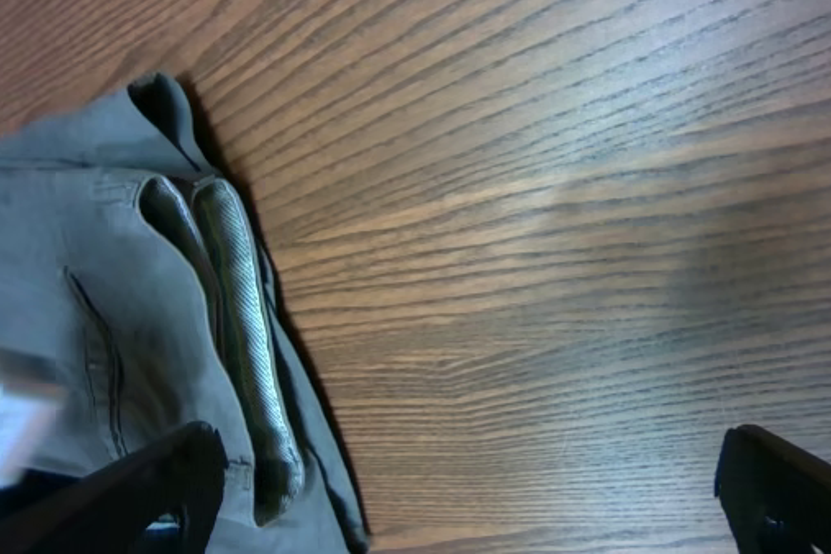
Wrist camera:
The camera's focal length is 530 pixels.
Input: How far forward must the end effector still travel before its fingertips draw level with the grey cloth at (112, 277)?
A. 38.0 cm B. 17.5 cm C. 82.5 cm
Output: B.
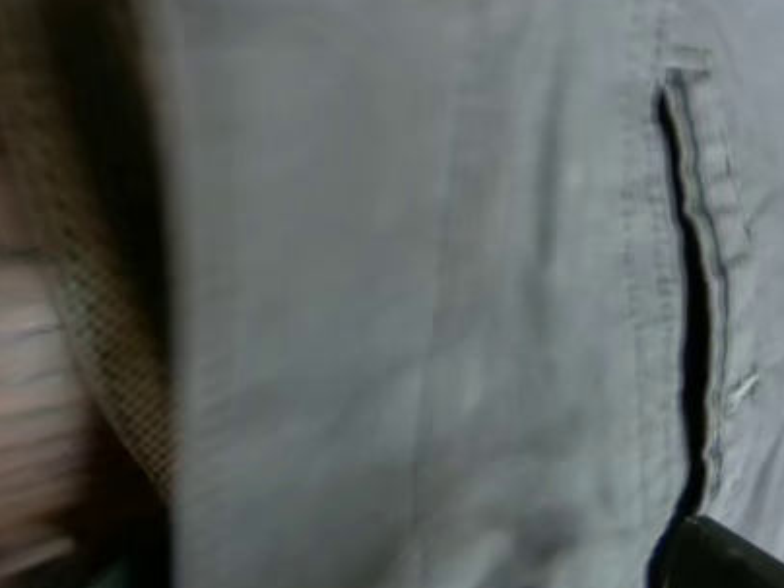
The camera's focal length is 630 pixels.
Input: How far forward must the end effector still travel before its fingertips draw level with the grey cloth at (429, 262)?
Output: 1.4 cm.
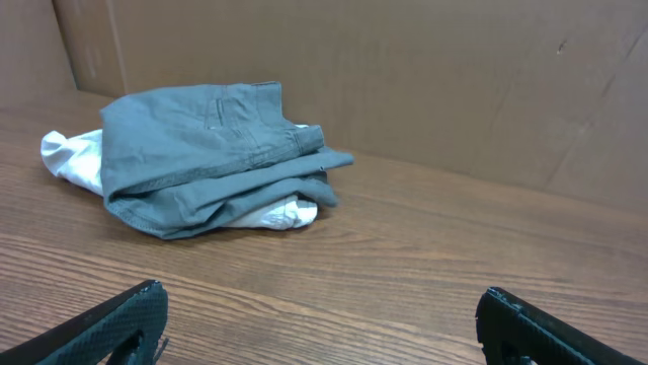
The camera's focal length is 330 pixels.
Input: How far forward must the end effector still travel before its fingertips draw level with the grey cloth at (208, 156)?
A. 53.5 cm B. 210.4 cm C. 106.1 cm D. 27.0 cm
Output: D.
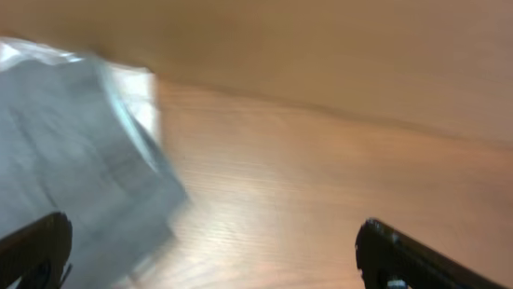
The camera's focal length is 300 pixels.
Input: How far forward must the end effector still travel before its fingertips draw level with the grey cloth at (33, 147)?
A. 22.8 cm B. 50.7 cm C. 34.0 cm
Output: A.
